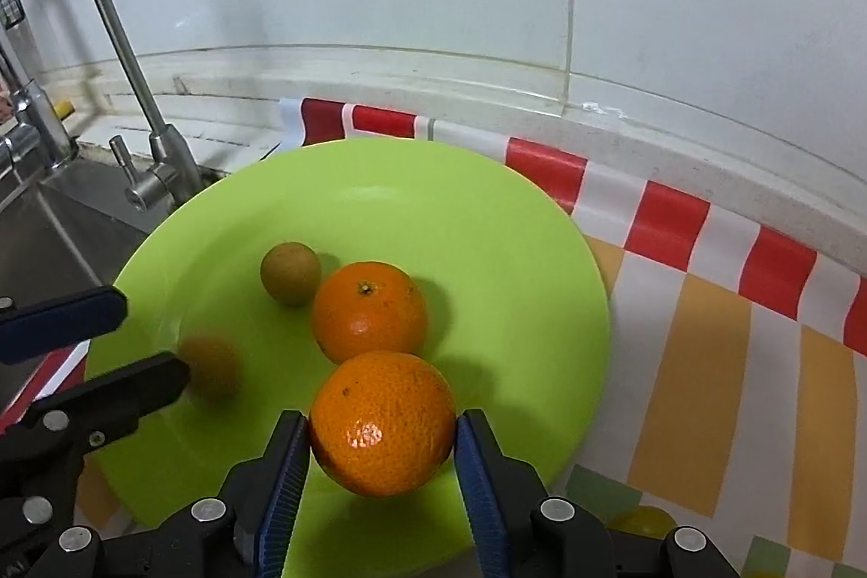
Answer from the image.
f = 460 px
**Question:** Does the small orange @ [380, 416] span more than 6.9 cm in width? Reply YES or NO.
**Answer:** NO

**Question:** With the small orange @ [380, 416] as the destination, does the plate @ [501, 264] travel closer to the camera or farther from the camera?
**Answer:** closer

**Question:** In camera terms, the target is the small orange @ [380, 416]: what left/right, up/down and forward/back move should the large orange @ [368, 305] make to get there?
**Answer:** 0.4 cm right / 2.6 cm down / 4.2 cm back

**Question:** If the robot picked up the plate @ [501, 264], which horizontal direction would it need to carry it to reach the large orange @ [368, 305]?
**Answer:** left

